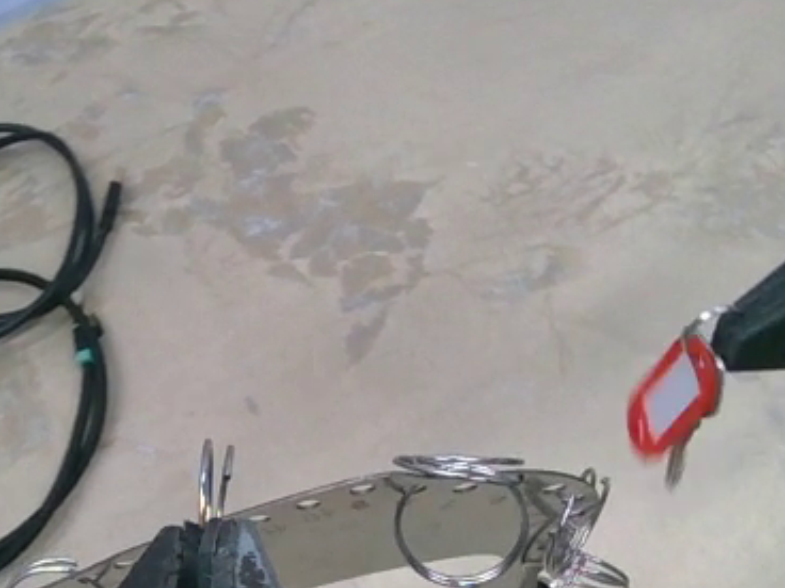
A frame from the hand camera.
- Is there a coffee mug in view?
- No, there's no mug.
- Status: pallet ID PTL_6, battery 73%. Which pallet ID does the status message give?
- The pallet ID is PTL_6.
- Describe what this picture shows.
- A dark gripper holds a key with a red tag over a worn beige surface, with a coiled black cable on the left and a curved metal piece with rings along the bottom.
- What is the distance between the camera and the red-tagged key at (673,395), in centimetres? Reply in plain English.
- The red-tagged key at (673,395) sits 24.8 centimetres from the camera.
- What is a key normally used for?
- A key is normally used to open or close a lock.
